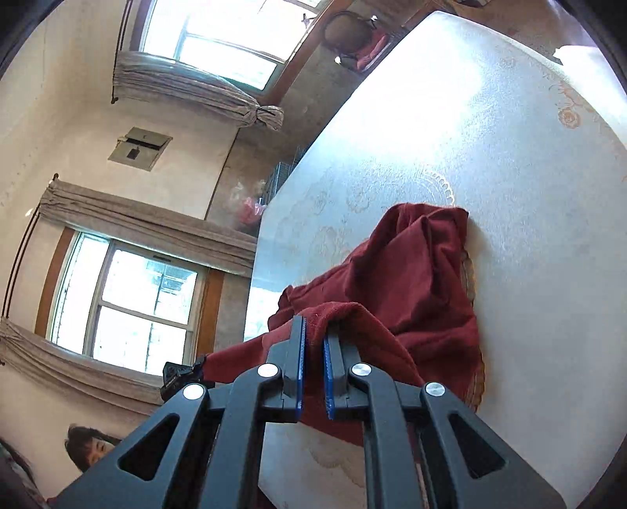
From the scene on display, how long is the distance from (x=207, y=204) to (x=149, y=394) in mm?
1926

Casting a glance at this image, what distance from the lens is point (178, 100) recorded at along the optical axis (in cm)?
239.0

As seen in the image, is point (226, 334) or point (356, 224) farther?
point (226, 334)

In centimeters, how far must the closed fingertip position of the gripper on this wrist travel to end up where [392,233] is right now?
18.5

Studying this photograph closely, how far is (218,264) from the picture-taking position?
2.006 meters

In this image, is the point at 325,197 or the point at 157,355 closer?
the point at 325,197

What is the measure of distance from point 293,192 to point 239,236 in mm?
1465

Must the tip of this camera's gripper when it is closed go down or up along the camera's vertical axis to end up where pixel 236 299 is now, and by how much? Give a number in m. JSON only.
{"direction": "down", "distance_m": 0.271}

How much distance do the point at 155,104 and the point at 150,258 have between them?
7.544 feet

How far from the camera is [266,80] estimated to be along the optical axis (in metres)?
2.210

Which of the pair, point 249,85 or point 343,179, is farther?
point 249,85

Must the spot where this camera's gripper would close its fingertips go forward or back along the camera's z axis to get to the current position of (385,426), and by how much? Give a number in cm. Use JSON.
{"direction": "back", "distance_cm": 7.3}

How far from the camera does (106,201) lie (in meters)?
1.532

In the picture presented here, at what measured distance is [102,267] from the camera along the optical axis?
171.1 centimetres

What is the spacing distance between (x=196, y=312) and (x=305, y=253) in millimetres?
1854

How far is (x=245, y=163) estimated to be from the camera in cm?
280.8

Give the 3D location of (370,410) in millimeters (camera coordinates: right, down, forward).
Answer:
(20, 46, 65)

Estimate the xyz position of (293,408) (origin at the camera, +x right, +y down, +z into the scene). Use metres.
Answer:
(-0.005, 0.048, 0.071)

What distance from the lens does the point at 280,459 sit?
1.167 ft

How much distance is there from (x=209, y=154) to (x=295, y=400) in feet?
10.274

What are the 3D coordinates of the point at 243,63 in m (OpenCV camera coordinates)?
(-0.741, -2.313, 1.995)

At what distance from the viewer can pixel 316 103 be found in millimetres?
2306

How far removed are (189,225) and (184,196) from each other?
0.622m

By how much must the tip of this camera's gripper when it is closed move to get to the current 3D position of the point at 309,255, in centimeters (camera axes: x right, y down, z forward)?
(0.2, -5.8, 38.1)

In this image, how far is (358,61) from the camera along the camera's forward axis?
5.119 feet
